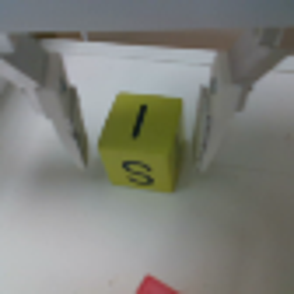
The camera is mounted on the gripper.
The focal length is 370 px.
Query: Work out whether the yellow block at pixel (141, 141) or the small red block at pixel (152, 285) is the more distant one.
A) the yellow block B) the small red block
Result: A)
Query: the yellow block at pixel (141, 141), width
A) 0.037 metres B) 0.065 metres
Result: A)
